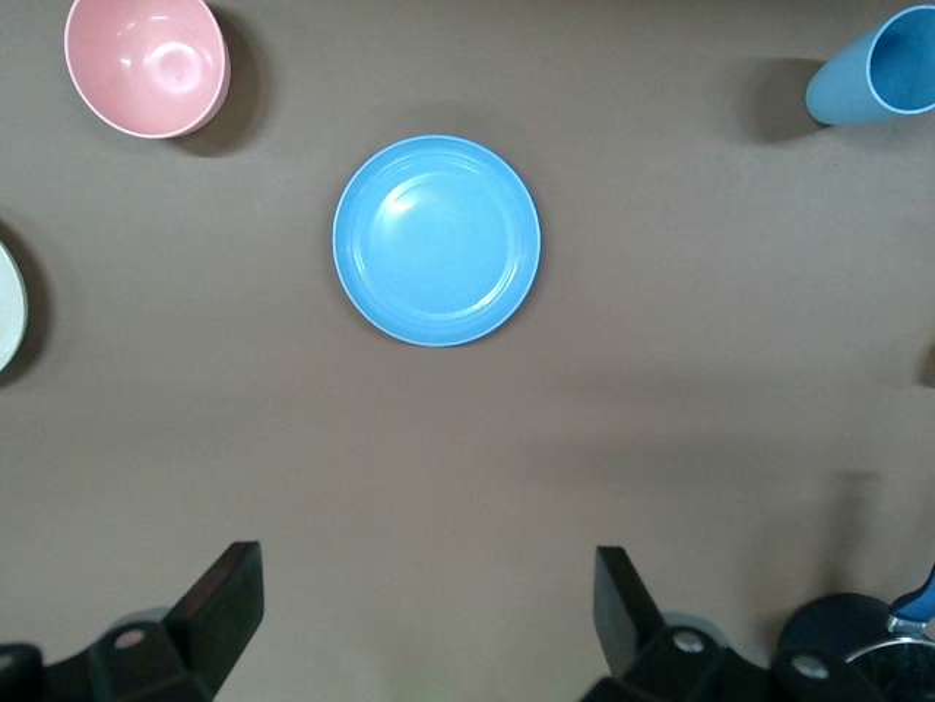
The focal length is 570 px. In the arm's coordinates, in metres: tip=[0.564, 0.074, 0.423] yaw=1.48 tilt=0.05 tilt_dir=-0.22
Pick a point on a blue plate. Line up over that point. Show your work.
Blue plate: pixel (436, 223)
Spot straight below the gripper: (458, 344)
Offset right in the picture ≈ -0.020 m
Offset up in the picture ≈ 0.120 m
Picture right, in the arm's axes = (cos(yaw), sin(yaw)) = (cos(1.48), sin(1.48)) = (0.091, 0.996)
Picture up, in the arm's axes = (-sin(yaw), cos(yaw)) = (-0.996, 0.091)
Move = offset right × picture right + offset up × picture up = -0.020 × (0.091, 0.996) + 0.120 × (-0.996, 0.091) = (-0.121, -0.009) m
New position = tip + move = (0.564, 0.074) + (-0.121, -0.009) = (0.443, 0.065) m
Distance to move = √((-0.121)² + (-0.009)²) = 0.121 m
Lined up to begin with (within 0.02 m)? 0.121 ≥ 0.02, so no
